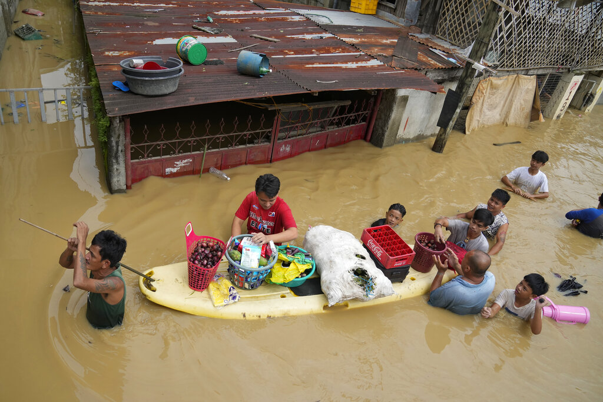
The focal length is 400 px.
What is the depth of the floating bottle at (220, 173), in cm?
668.0
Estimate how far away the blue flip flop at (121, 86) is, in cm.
523.4
